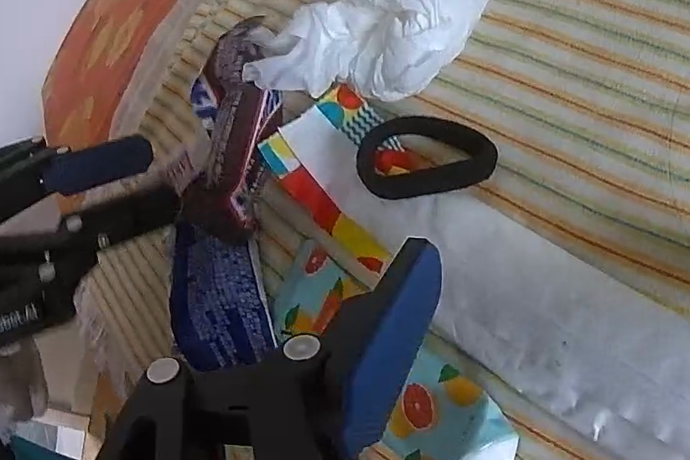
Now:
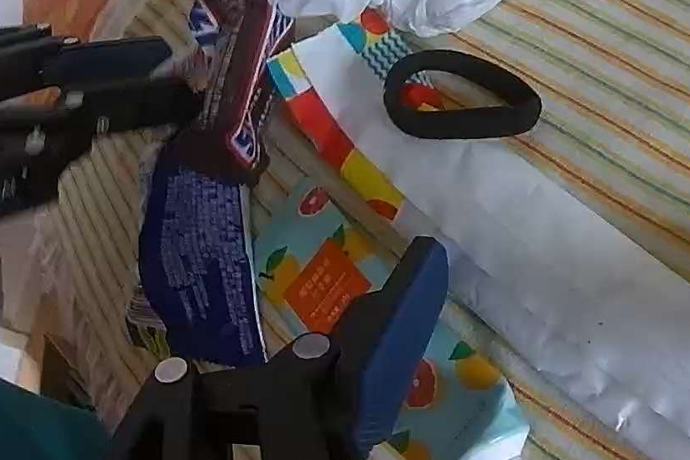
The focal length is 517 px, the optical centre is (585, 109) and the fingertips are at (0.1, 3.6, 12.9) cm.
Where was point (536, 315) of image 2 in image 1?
[509, 342]
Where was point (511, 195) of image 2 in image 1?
[475, 238]
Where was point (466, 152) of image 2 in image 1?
[434, 206]
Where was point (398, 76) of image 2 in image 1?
[370, 144]
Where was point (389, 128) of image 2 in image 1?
[366, 193]
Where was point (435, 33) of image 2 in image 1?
[398, 97]
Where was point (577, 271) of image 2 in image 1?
[541, 299]
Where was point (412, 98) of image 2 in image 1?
[383, 163]
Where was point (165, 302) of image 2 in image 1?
[199, 354]
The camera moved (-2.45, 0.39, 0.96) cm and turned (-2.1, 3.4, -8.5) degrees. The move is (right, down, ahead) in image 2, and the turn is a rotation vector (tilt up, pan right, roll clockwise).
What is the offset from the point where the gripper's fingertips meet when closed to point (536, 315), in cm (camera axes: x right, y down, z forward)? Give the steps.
Same point in image 1: (509, 342)
Lens distortion: too large to triangulate
Depth ≈ 11.4 cm
Right of the camera ≈ -1.2 cm
Down from the camera ≈ 4.8 cm
Offset = (right, down, depth) - fingertips = (-1.2, 4.8, 11.4) - (0.1, 3.6, 12.9) = (-1.3, 1.2, -1.5) cm
If I closed now, would that point be between the fingertips? yes
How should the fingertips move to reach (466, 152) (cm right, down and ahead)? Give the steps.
Same point in image 1: (434, 206)
Lens distortion: too large to triangulate
Depth ≈ 12.6 cm
Right of the camera = (x - centre x) * depth / focal length = (466 - 585) * 12.6 / 517 = -2.9 cm
Down from the camera = (y - centre y) * depth / focal length = (152 - 109) * 12.6 / 517 = 1.0 cm
Offset = (right, down, depth) - fingertips = (-2.9, 1.0, 12.6) - (0.1, 3.6, 12.9) = (-3.0, -2.6, -0.3) cm
If I closed now, would that point be between the fingertips? no
